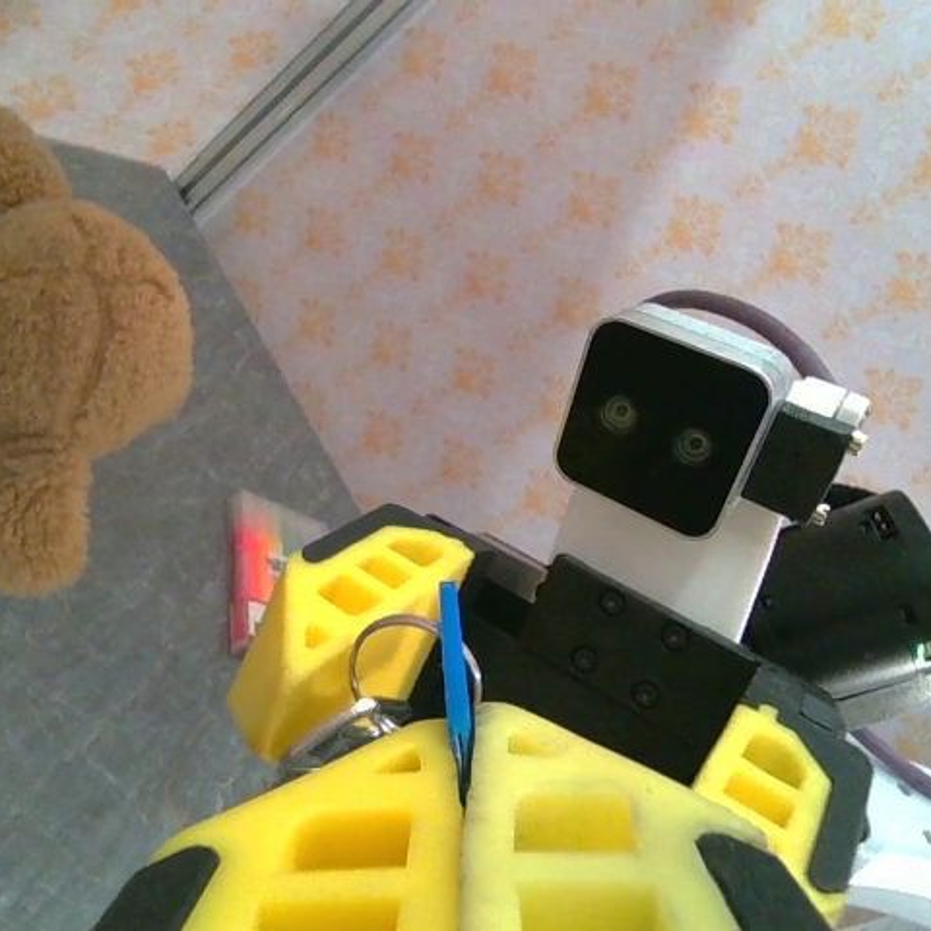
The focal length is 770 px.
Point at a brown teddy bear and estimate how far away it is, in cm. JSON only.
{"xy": [10, 388], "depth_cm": 31.1}
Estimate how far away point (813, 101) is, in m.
0.620
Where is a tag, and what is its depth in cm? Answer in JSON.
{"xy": [452, 670], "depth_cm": 9.4}
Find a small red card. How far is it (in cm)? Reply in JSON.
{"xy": [253, 563], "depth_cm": 58.7}
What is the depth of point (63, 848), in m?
0.393
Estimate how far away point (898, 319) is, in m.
0.624
